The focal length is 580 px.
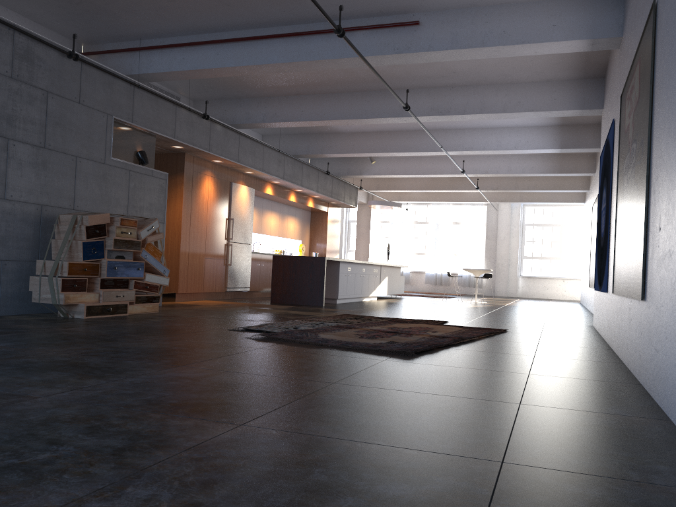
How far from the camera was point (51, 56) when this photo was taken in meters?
7.19

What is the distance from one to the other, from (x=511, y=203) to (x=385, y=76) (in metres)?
12.7

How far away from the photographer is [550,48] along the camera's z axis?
699 centimetres

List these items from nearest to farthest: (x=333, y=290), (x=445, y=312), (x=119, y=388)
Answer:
1. (x=119, y=388)
2. (x=445, y=312)
3. (x=333, y=290)

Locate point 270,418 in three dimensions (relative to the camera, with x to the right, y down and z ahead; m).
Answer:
(-0.42, 0.69, 2.65)

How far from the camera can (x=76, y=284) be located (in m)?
6.84

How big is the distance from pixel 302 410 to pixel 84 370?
1629mm

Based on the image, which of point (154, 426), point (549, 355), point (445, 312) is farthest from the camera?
point (445, 312)

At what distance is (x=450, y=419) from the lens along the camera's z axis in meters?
2.80

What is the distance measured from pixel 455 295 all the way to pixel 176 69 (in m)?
15.6

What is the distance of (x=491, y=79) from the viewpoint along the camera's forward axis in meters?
9.64

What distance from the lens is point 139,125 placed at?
8737 mm

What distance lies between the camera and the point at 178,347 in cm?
479

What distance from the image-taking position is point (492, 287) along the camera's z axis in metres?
23.8

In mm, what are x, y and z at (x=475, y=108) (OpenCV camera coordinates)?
(1914, -2681, 9937)

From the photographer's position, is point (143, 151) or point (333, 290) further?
point (333, 290)

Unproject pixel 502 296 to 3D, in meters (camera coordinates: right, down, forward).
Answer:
(5.59, 1.22, 23.37)

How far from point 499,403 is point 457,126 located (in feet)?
33.8

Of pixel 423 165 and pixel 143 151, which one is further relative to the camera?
pixel 423 165

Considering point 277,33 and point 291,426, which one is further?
point 277,33

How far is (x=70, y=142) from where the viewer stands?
24.7 ft

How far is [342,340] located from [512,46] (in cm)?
412

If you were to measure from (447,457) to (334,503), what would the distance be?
2.09 ft
